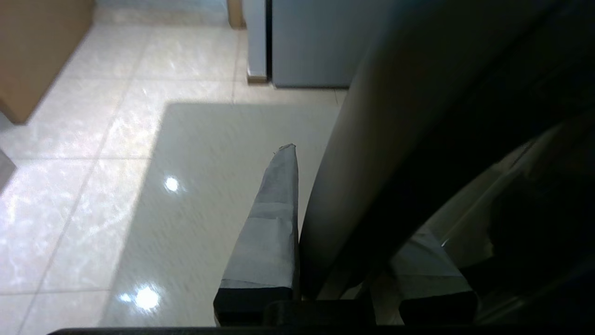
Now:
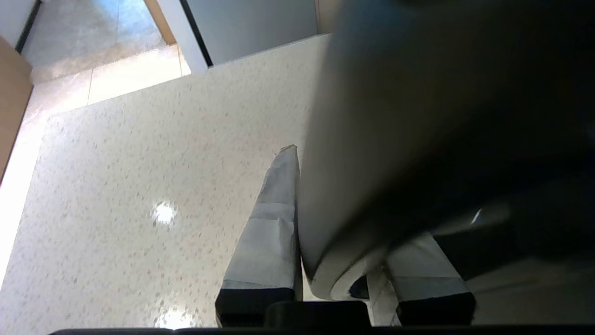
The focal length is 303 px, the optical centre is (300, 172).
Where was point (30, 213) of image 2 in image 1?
[149, 204]
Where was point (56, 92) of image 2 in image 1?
[113, 37]
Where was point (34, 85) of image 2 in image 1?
[94, 23]
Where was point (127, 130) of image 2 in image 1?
[246, 148]
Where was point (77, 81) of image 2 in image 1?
[136, 34]
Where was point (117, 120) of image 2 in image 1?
[237, 133]
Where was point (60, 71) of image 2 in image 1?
[122, 18]
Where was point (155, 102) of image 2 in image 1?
[275, 127]
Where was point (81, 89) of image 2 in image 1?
[137, 42]
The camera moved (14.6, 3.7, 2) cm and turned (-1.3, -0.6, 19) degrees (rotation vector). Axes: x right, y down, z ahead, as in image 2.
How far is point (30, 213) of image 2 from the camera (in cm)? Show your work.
Match in image 1: (149, 204)
Lens distortion: small
Without the rotation = (149, 204) rotated by (1.3, 0.6, -19) degrees = (171, 243)
Shift in x = 171 - 30 = 141 px
Pixels from centre = 171 - 300 = -129 px
Depth = (focal length * move right - pixels from centre * move ahead) / shift = (303 * 14.6 - (-129) * 2) / 141 = (4423.8 - (-258)) / 141 = 4681.8 / 141 = 33.2 cm
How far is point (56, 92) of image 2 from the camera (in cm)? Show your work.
Match in image 1: (113, 37)
Lens distortion: small
Without the rotation = (113, 37) rotated by (1.3, 0.6, -19) degrees = (81, 98)
Shift in x = 81 - 56 = 25 px
Pixels from centre = 81 - 300 = -219 px
Depth = (focal length * move right - pixels from centre * move ahead) / shift = (303 * 14.6 - (-219) * 2) / 25 = (4423.8 - (-438)) / 25 = 4861.8 / 25 = 194.5 cm
